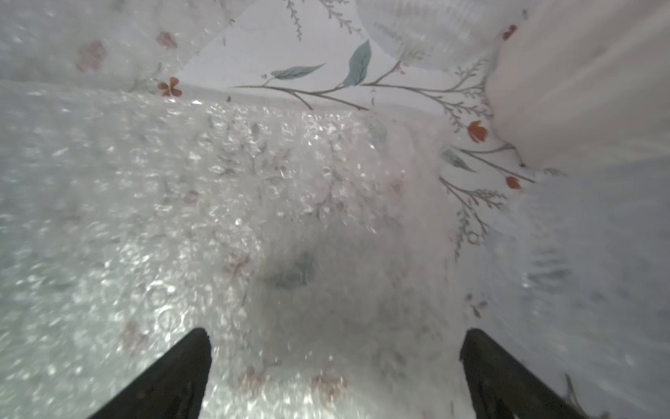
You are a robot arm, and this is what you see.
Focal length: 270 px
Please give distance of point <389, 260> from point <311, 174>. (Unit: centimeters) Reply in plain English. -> The 3D distance between point <389, 260> and point <311, 174> comes to 5.7 cm.
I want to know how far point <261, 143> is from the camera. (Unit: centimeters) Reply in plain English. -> Point <261, 143> lies at roughly 13.8 cm from the camera.
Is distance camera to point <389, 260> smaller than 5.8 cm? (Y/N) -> N
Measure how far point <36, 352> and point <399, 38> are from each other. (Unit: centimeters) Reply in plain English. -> Point <36, 352> and point <399, 38> sit about 23.0 cm from each other.
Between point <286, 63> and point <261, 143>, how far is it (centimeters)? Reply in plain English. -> The straight-line distance between point <261, 143> and point <286, 63> is 4.5 cm.
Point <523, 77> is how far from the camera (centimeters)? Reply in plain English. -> Measured from the camera, point <523, 77> is 12.0 cm away.
